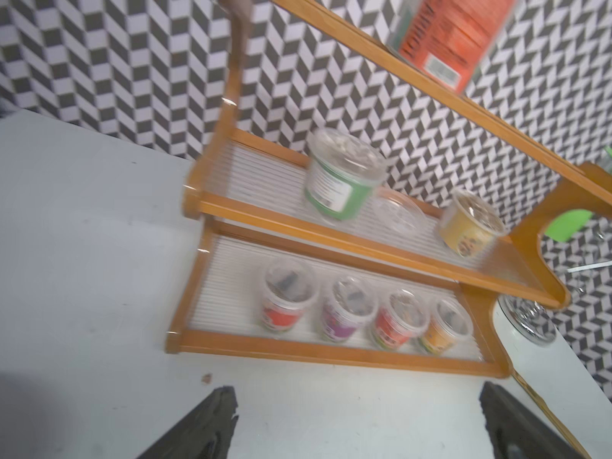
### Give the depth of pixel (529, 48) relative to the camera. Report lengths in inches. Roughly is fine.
17 in.

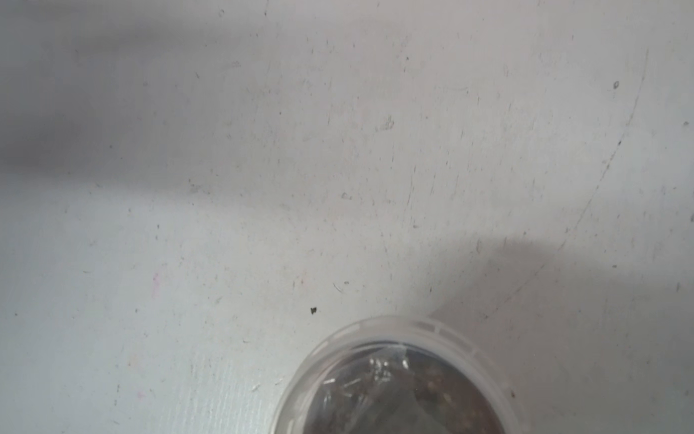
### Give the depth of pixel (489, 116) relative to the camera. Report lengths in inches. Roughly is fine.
6 in.

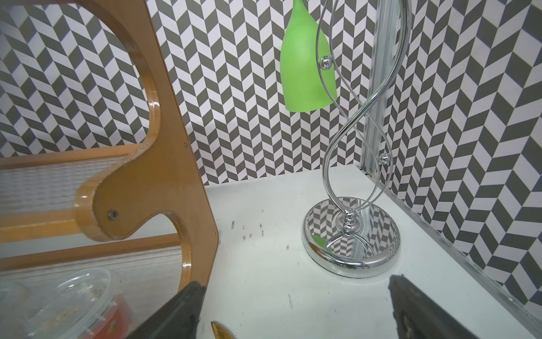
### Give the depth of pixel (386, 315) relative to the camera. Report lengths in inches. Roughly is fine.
8 in.

